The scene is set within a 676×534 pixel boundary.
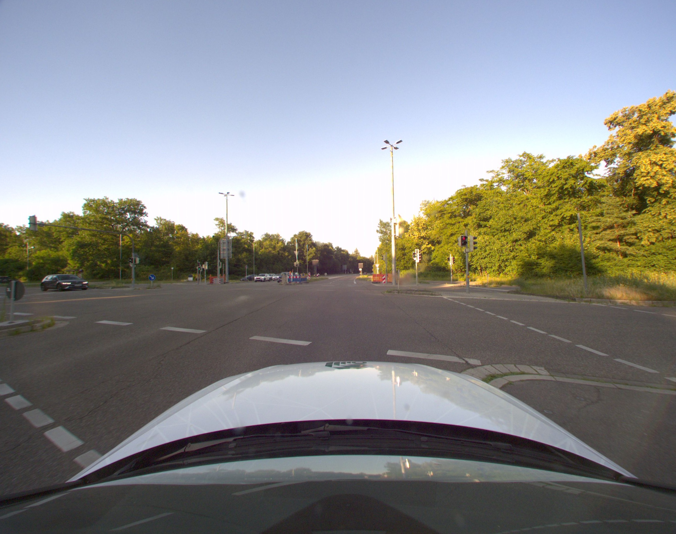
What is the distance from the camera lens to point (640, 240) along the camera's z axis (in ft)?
88.5

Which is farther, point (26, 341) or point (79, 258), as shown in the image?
point (79, 258)

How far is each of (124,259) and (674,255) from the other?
82.9 metres

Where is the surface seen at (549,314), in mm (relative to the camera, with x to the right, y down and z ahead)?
(6075, 1431, 7430)

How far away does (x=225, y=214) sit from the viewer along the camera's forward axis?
40.8 meters

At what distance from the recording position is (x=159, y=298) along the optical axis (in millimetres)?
14930

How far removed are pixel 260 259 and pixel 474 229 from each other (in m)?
62.1

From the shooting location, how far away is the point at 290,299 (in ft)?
41.9

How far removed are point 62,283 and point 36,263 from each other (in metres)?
70.5

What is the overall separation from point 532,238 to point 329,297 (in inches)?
1232

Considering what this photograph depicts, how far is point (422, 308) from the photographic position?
919 cm

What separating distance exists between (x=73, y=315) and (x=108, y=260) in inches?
2797

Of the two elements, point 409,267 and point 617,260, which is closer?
point 617,260

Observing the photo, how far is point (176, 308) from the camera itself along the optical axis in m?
10.5

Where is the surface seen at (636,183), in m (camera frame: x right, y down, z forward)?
(29.71, -8.15, 25.55)

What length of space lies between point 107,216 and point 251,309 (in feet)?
218

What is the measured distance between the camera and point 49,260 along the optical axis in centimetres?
6082

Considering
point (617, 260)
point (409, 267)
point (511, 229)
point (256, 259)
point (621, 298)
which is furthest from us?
point (256, 259)

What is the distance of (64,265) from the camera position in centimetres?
6151

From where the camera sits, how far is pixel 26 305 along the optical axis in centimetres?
1301

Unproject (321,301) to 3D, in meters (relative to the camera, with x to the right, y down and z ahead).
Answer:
(-1.00, 1.65, 11.90)

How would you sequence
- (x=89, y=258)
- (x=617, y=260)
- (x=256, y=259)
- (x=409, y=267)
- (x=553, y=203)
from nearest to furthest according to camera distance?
(x=617, y=260), (x=553, y=203), (x=409, y=267), (x=89, y=258), (x=256, y=259)

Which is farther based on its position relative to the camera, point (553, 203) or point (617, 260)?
point (553, 203)
